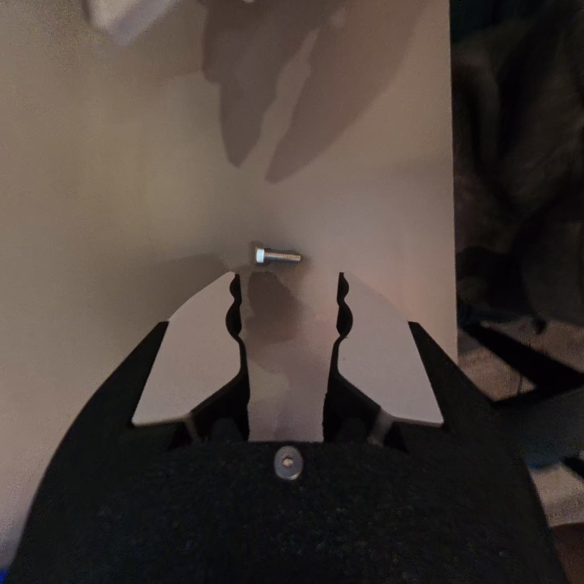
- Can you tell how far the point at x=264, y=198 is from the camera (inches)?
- about 6.3 inches
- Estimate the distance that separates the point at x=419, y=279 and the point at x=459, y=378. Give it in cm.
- about 13.4 centimetres
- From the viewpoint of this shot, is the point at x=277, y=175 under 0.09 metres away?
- nope
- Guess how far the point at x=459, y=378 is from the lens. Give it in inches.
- about 2.8 inches
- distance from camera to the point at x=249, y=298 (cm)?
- about 17.6 centimetres
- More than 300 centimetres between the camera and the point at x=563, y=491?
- nope
